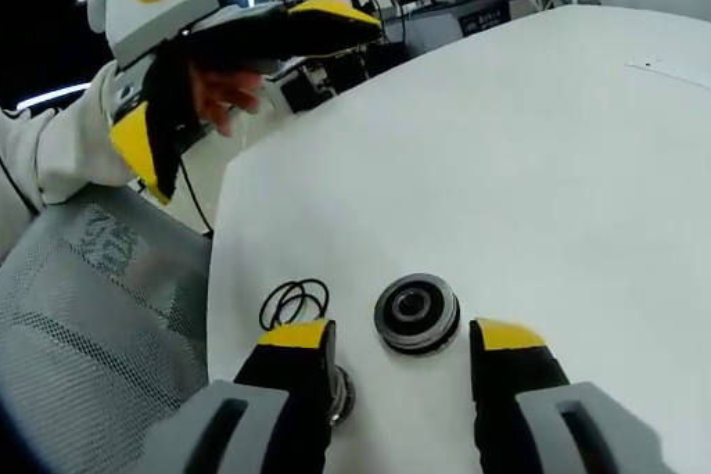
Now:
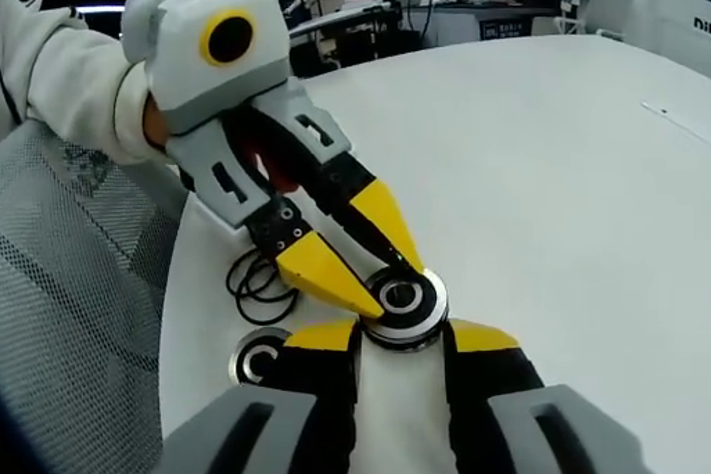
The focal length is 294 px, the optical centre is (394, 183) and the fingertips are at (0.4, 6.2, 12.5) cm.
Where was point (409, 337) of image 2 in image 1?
[422, 342]
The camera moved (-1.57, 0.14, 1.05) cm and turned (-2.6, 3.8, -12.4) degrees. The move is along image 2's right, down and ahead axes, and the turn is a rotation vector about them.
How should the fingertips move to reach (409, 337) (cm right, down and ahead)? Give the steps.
Same point in image 1: (422, 342)
Lens distortion: too large to triangulate
Depth by eye ≈ 11.0 cm
Right of the camera ≈ 0.6 cm
Down from the camera ≈ 6.4 cm
From the fingertips = (right, down, depth) - fingertips = (0.6, 6.4, 11.0) - (0.4, 6.2, 12.5) = (0.2, 0.2, -1.5) cm
Would the fingertips close on that exact spot? yes
